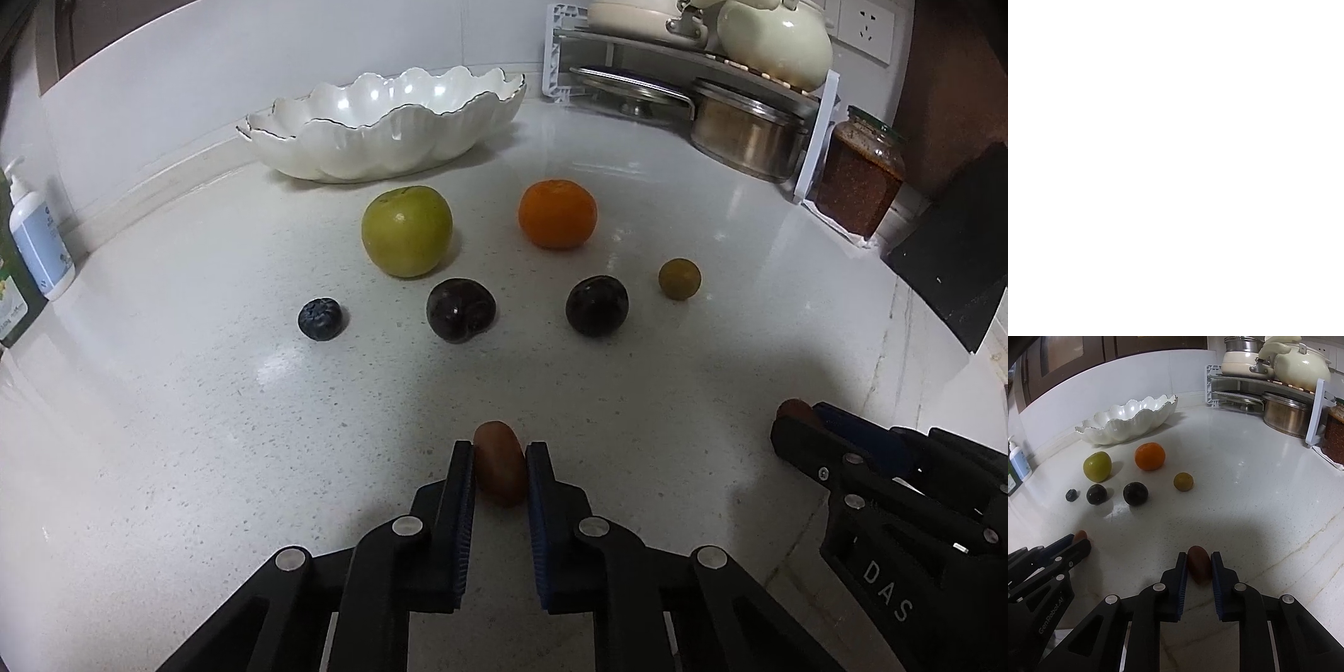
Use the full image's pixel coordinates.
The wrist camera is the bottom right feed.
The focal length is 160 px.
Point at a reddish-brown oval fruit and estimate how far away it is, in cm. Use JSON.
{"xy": [1200, 566], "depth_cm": 11.1}
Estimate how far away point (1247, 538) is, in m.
0.143
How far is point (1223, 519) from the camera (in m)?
0.159
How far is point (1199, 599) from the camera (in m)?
0.110
